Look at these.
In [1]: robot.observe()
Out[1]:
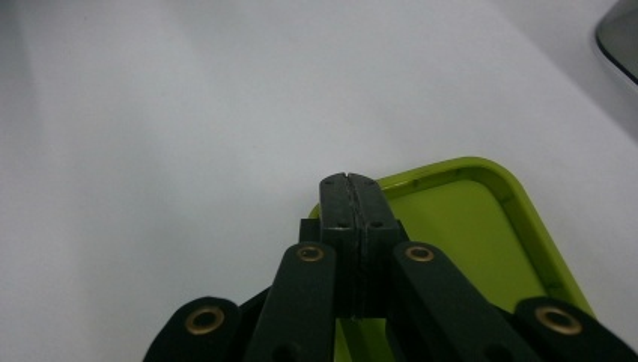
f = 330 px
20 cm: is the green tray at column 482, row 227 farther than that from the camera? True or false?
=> False.
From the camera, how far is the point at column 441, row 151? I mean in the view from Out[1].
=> 12.9 cm.
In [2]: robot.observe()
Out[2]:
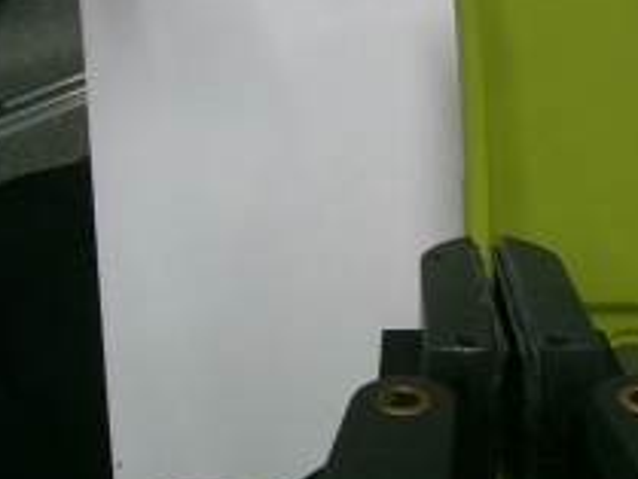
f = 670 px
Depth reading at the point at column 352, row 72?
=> 20.7 cm.
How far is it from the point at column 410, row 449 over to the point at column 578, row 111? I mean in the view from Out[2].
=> 11.7 cm.
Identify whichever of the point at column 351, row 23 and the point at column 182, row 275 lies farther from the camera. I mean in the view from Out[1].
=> The point at column 351, row 23.
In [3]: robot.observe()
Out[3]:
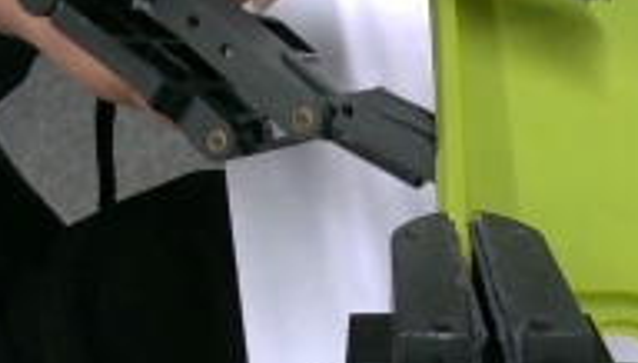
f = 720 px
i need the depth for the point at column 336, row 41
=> 29.2 cm.
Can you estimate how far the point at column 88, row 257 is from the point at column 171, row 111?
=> 23.4 cm.
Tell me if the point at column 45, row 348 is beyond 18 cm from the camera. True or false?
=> True.
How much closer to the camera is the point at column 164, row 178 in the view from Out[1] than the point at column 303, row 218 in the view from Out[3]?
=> 13.6 cm.
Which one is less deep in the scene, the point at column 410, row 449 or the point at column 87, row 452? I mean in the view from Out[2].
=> The point at column 410, row 449.
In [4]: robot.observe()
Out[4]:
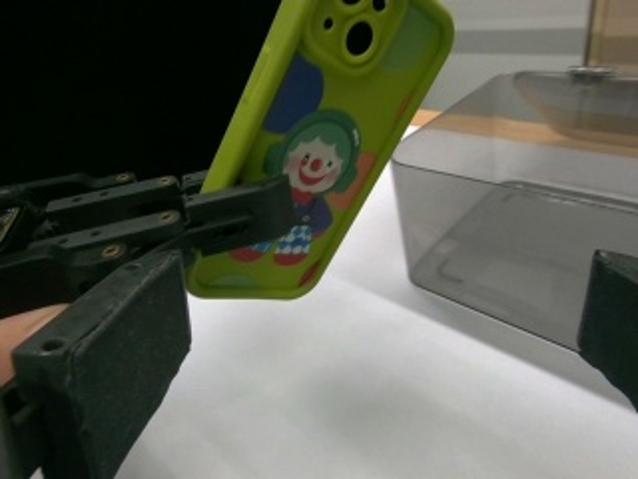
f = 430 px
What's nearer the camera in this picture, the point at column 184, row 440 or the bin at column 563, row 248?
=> The bin at column 563, row 248.
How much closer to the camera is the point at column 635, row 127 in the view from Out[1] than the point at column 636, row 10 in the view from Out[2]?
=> 3.3 cm.
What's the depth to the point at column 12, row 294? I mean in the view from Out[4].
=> 13.3 cm.
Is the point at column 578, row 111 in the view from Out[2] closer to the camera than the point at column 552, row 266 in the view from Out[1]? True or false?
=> False.
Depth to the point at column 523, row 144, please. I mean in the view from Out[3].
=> 13.6 cm.
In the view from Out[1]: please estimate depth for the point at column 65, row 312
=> 10.5 cm.
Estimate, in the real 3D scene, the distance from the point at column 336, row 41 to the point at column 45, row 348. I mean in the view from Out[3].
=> 20.2 cm.
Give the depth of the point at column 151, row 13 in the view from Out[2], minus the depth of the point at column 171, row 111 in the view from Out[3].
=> 8.1 cm.
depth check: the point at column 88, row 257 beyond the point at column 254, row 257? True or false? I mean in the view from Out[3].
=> True.
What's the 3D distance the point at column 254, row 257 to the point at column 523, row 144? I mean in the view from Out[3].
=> 14.2 cm.
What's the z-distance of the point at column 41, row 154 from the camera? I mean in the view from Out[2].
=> 121.0 cm.
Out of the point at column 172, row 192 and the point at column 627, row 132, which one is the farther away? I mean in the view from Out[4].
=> The point at column 627, row 132.
